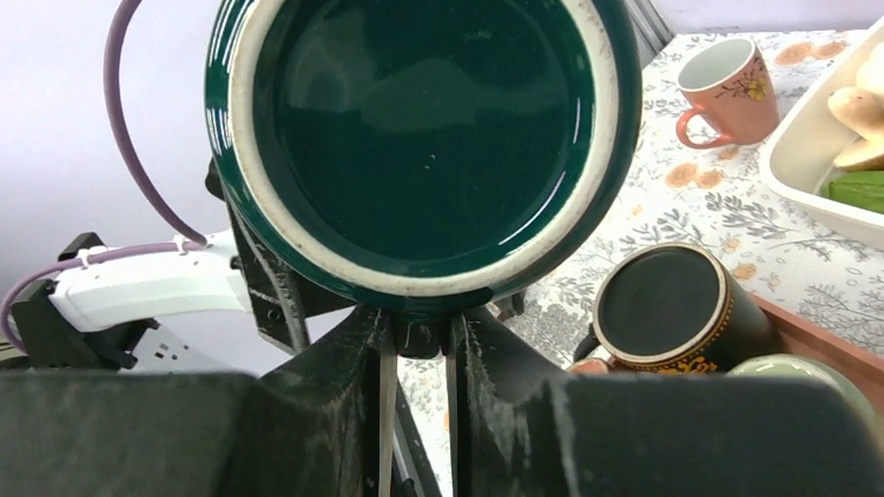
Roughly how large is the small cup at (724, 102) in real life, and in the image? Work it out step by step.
True span ≈ 11.3 cm
Edges: (718, 42), (729, 143)
Span in pixels = √((729 - 718)² + (143 - 42)²) = 102 px
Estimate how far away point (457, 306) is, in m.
0.105
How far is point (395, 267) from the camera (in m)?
0.101
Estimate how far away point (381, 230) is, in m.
0.102
